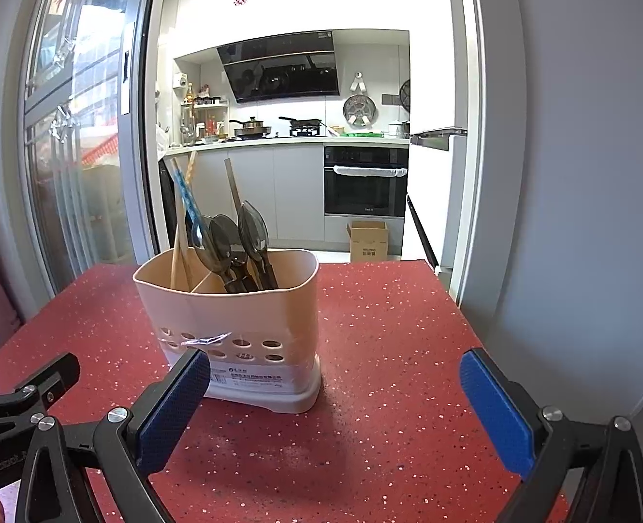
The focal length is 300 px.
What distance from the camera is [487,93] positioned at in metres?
0.307

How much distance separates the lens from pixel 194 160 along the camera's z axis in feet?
1.071

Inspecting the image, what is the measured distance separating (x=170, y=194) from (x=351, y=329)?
2.692 ft

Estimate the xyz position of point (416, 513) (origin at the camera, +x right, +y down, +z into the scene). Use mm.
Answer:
(65, 181, 148)

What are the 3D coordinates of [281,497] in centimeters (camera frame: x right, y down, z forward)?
(-3.2, 17.4, 16.8)

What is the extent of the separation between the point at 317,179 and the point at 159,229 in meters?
1.395

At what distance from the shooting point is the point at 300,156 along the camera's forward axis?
6.056ft

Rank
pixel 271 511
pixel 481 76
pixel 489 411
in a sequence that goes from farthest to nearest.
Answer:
pixel 481 76 > pixel 271 511 > pixel 489 411

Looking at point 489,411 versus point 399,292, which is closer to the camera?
point 489,411

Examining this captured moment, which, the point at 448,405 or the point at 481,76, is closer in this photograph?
the point at 448,405

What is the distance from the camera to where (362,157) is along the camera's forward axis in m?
1.783

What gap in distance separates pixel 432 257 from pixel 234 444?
60.2cm

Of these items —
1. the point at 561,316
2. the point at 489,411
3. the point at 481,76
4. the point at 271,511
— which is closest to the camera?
the point at 489,411

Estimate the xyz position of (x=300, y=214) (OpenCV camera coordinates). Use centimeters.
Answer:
(-14.3, -31.7, 200.3)

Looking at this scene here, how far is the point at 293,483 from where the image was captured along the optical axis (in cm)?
18.0

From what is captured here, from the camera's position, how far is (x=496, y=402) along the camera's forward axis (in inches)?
2.97

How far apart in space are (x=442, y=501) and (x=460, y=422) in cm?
8.5

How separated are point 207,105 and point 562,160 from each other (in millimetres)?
2499

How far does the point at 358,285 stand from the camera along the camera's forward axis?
0.477 meters

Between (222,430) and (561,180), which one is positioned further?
(561,180)

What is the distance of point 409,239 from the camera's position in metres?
1.199

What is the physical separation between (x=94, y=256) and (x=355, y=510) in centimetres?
91.2

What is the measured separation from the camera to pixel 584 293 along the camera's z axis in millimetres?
365
